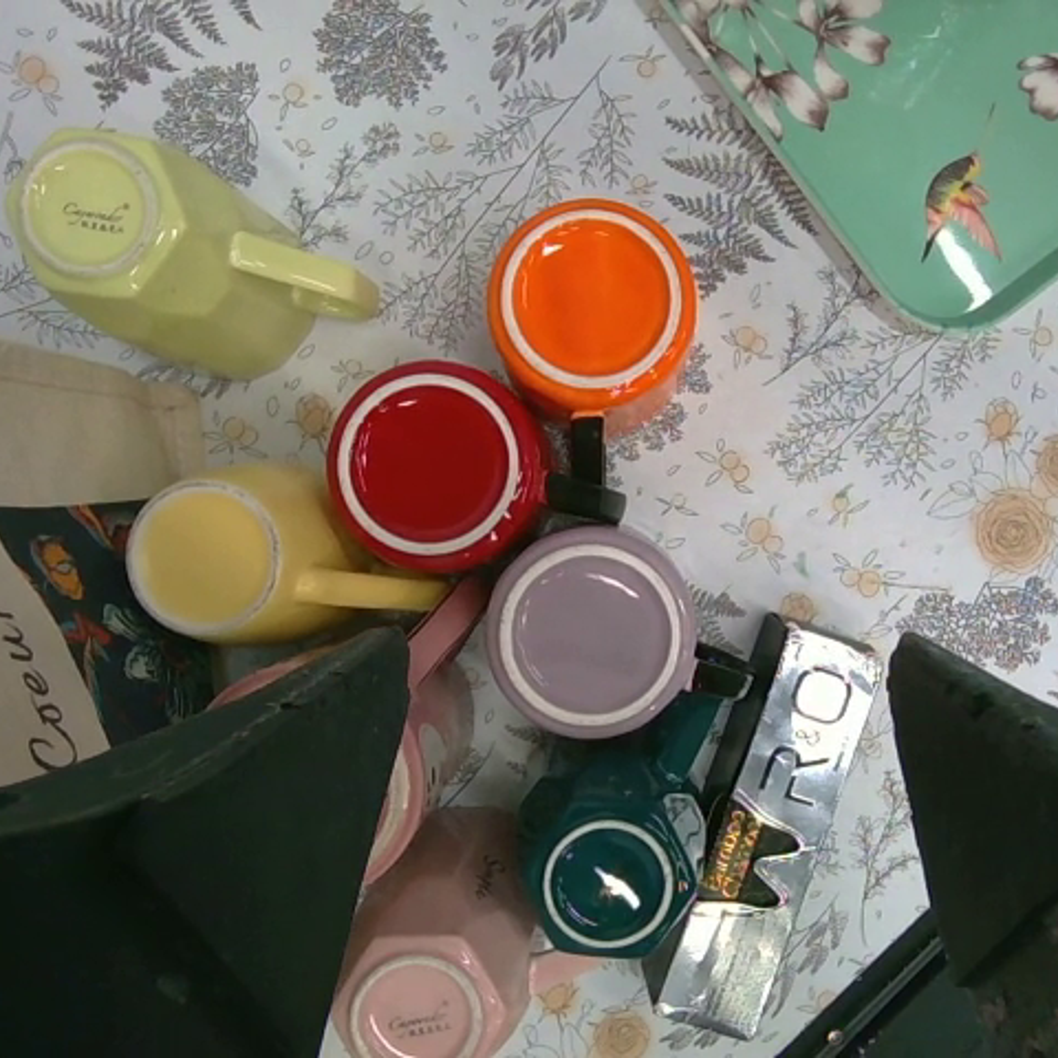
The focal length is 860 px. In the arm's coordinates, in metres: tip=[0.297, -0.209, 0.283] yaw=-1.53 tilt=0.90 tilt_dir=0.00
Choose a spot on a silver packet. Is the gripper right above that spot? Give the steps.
Silver packet: pixel (774, 783)
Spot straight below the gripper: (623, 600)
Gap right in the picture ≈ 0.069 m
Gap up in the picture ≈ -0.083 m
Picture right, in the arm's axes = (cos(yaw), sin(yaw)) = (cos(-1.53), sin(-1.53)) = (0.041, -0.999)
Picture up, in the arm's axes = (-sin(yaw), cos(yaw)) = (0.999, 0.041)
Move = gap right × picture right + gap up × picture up = 0.069 × (0.041, -0.999) + (-0.083) × (0.999, 0.041) = (-0.080, -0.072) m
New position = tip + move = (0.297, -0.209) + (-0.080, -0.072) = (0.217, -0.281) m
Length of the move = √((-0.080)² + (-0.072)²) = 0.108 m
Lined up (within 0.02 m)? 0.108 ≥ 0.02, so no
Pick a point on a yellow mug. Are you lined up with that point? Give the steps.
Yellow mug: pixel (241, 556)
Spot straight below the gripper: (623, 600)
Gap right in the picture ≈ -0.139 m
Gap up in the picture ≈ 0.015 m
Picture right, in the arm's axes = (cos(yaw), sin(yaw)) = (cos(-1.53), sin(-1.53)) = (0.041, -0.999)
Picture up, in the arm's axes = (-sin(yaw), cos(yaw)) = (0.999, 0.041)
Move = gap right × picture right + gap up × picture up = -0.139 × (0.041, -0.999) + 0.015 × (0.999, 0.041) = (0.009, 0.139) m
New position = tip + move = (0.297, -0.209) + (0.009, 0.139) = (0.306, -0.070) m
Length of the move = √(0.009² + 0.139²) = 0.139 m
Lined up (within 0.02 m)? 0.139 ≥ 0.02, so no
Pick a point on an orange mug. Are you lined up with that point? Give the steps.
Orange mug: pixel (594, 307)
Spot straight below the gripper: (623, 600)
Gap right in the picture ≈ -0.012 m
Gap up in the picture ≈ 0.114 m
Picture right, in the arm's axes = (cos(yaw), sin(yaw)) = (cos(-1.53), sin(-1.53)) = (0.041, -0.999)
Picture up, in the arm's axes = (-sin(yaw), cos(yaw)) = (0.999, 0.041)
Move = gap right × picture right + gap up × picture up = -0.012 × (0.041, -0.999) + 0.114 × (0.999, 0.041) = (0.113, 0.017) m
New position = tip + move = (0.297, -0.209) + (0.113, 0.017) = (0.410, -0.192) m
Length of the move = √(0.113² + 0.017²) = 0.114 m
Lined up (within 0.02 m)? 0.114 ≥ 0.02, so no
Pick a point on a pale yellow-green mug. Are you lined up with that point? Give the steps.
Pale yellow-green mug: pixel (133, 232)
Spot straight below the gripper: (623, 600)
Gap right in the picture ≈ -0.175 m
Gap up in the picture ≈ 0.128 m
Picture right, in the arm's axes = (cos(yaw), sin(yaw)) = (cos(-1.53), sin(-1.53)) = (0.041, -0.999)
Picture up, in the arm's axes = (-sin(yaw), cos(yaw)) = (0.999, 0.041)
Move = gap right × picture right + gap up × picture up = -0.175 × (0.041, -0.999) + 0.128 × (0.999, 0.041) = (0.121, 0.180) m
New position = tip + move = (0.297, -0.209) + (0.121, 0.180) = (0.418, -0.029) m
Length of the move = √(0.121² + 0.180²) = 0.217 m
Lined up (within 0.02 m)? 0.217 ≥ 0.02, so no
